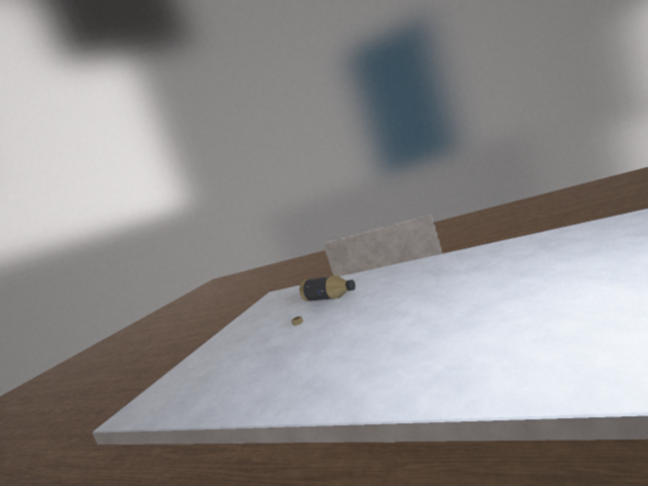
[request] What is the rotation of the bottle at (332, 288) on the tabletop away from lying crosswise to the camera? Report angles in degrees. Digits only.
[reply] 35
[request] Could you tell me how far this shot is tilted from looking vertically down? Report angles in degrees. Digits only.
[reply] 82
